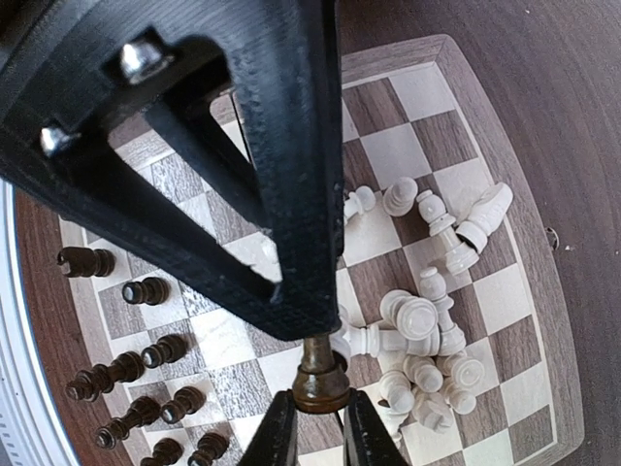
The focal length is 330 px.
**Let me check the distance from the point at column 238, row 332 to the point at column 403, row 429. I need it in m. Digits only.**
0.102

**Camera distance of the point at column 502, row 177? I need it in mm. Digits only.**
161

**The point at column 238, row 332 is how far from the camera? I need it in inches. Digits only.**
6.3

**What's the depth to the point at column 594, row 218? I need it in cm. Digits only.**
17.6

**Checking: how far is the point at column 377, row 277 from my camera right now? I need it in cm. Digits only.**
15.9

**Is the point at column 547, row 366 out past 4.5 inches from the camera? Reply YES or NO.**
YES.

